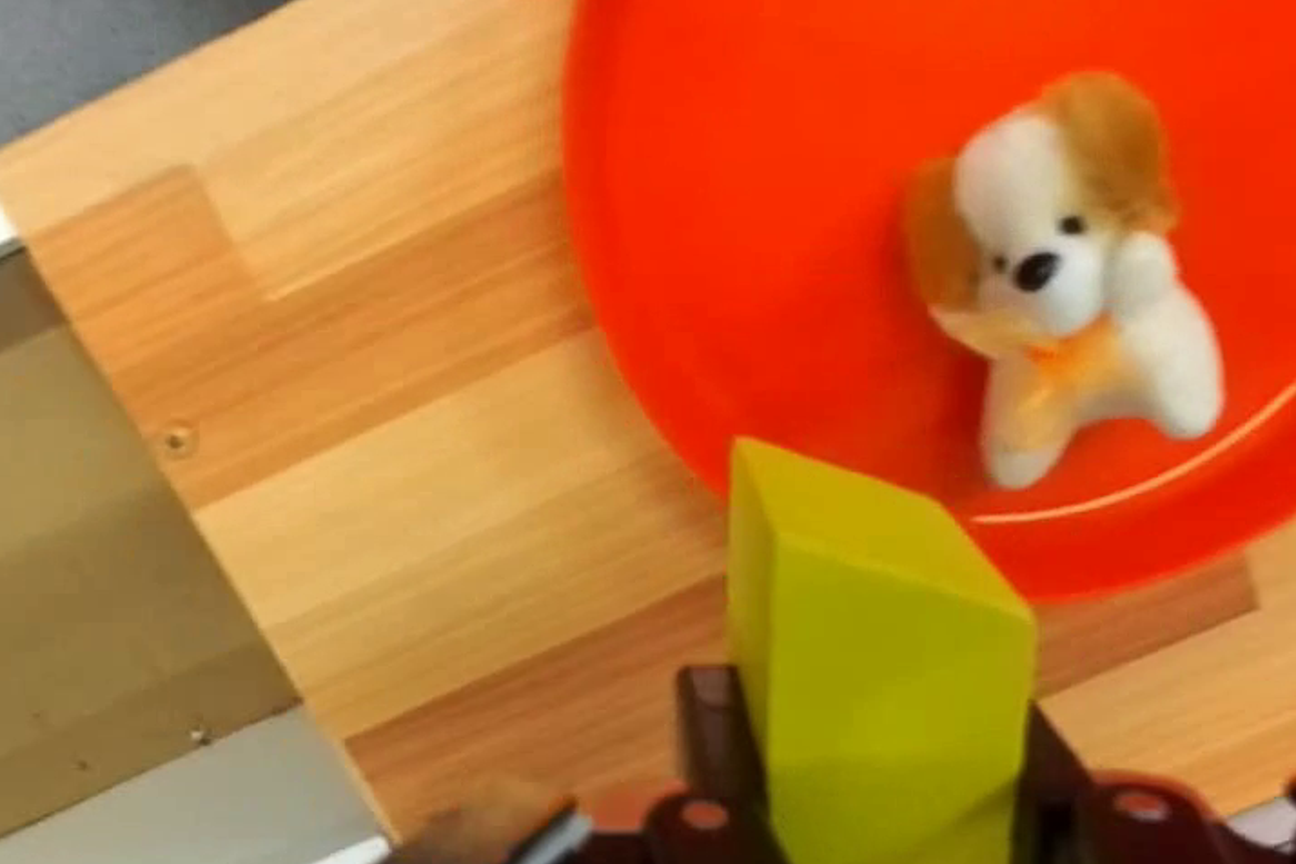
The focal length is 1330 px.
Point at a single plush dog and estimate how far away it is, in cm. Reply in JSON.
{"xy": [1073, 298], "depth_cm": 22.5}
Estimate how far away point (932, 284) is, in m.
0.247
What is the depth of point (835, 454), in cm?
27.3
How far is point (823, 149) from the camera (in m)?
0.253
